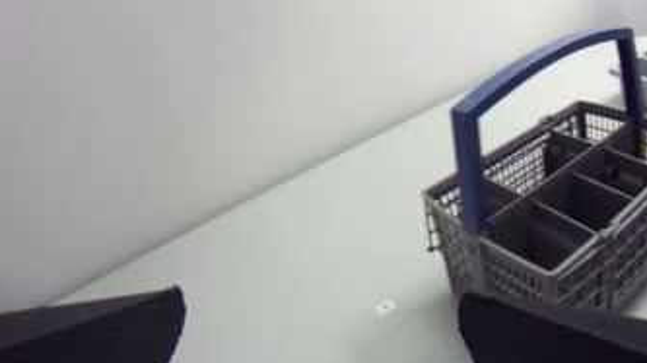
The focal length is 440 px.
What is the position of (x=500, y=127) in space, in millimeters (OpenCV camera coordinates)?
(282, -88, 661)

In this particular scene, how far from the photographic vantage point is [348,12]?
28.15 inches

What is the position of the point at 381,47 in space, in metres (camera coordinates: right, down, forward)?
(0.104, -0.240, 0.758)

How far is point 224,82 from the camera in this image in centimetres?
67.9

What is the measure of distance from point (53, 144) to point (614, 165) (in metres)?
0.734

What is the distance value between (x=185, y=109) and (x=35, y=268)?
0.392 m

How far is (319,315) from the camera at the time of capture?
44.5cm

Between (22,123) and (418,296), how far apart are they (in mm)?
621

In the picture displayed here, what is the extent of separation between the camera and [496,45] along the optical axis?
847mm

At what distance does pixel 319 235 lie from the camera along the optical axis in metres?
0.574

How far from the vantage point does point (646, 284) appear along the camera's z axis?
31.1cm

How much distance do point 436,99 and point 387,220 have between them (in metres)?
0.379

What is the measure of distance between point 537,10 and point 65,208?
1033 millimetres

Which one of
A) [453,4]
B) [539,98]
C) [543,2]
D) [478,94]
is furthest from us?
[543,2]

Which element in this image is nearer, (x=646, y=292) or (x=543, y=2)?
(x=646, y=292)

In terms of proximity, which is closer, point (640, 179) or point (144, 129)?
point (640, 179)

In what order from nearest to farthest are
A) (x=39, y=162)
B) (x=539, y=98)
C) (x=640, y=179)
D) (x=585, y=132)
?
1. (x=640, y=179)
2. (x=585, y=132)
3. (x=39, y=162)
4. (x=539, y=98)

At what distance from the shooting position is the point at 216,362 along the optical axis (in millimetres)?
429

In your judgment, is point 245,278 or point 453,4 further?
point 453,4

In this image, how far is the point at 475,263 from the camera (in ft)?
0.992

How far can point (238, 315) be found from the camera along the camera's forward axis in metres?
0.486

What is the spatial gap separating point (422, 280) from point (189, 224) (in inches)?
17.49

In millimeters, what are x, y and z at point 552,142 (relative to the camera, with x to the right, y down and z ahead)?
(216, -37, 374)
